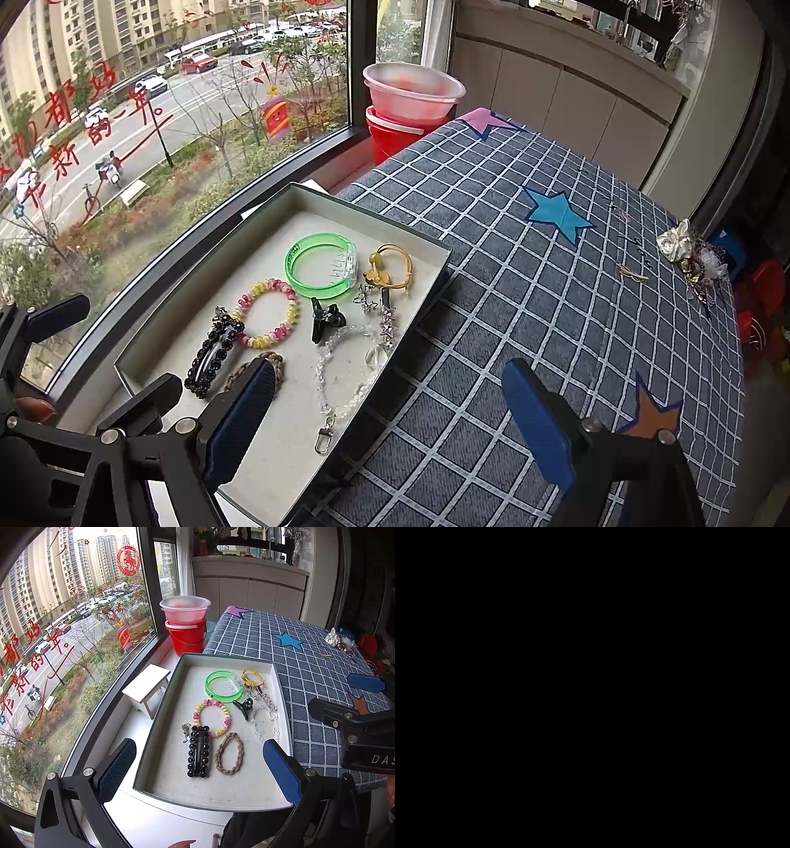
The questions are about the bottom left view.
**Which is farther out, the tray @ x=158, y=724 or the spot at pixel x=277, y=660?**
The spot at pixel x=277, y=660

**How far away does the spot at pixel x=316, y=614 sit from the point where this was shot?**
97.4 centimetres

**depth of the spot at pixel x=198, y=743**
21.5 centimetres

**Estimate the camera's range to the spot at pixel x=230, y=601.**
130.1 centimetres

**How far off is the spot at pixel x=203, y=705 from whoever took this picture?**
26.9 centimetres

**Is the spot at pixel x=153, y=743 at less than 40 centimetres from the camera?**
Yes

